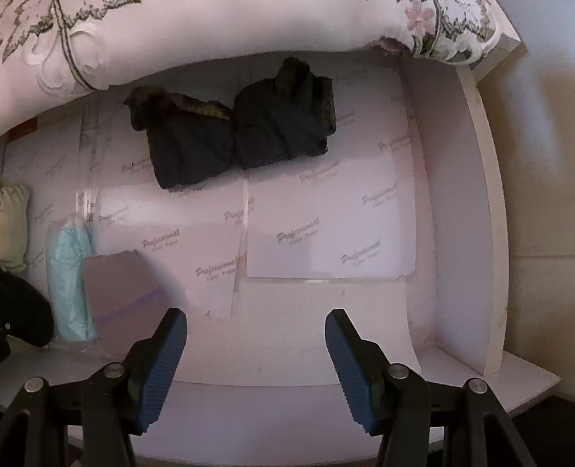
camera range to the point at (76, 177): 8.2 in
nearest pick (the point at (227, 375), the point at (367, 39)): the point at (367, 39)
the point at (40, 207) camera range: 8.0 in
